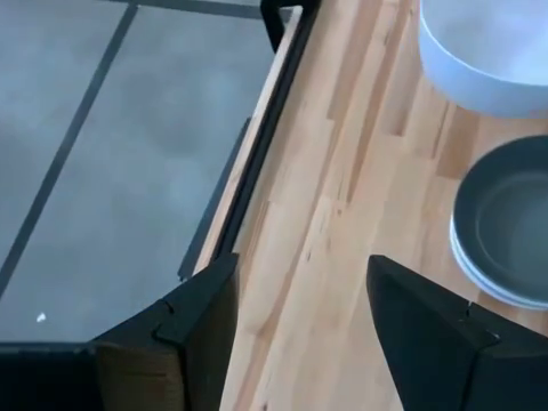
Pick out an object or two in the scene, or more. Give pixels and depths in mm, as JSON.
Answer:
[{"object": "white bowl", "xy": [508, 51], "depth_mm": 330}]

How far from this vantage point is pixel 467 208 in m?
0.37

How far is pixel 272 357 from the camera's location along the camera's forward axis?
18.77 inches

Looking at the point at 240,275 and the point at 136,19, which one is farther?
the point at 136,19

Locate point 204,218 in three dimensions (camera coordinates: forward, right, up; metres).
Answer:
(1.567, -0.292, -0.055)

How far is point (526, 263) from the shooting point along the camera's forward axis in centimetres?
36.4

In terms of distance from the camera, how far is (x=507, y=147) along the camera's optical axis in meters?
0.36

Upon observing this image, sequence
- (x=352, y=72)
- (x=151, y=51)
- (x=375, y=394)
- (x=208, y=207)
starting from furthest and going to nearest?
(x=151, y=51)
(x=208, y=207)
(x=352, y=72)
(x=375, y=394)

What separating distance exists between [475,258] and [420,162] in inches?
6.70

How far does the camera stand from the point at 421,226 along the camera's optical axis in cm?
48.0

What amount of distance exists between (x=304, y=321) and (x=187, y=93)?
153.3 cm

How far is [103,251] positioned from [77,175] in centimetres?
43.2

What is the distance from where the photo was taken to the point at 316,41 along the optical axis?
604 millimetres

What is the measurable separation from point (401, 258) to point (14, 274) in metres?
1.87

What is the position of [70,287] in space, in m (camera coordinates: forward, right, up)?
(1.633, -0.905, -0.362)

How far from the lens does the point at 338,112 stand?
55.7cm

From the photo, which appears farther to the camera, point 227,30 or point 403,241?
point 227,30

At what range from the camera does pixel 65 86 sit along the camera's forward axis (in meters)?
1.98
